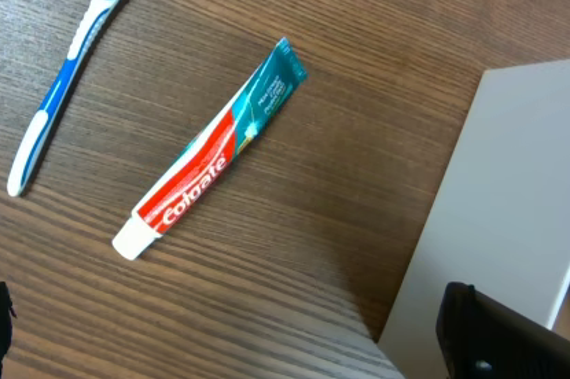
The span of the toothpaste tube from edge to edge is 0.9 in.
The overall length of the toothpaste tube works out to 5.6 in.
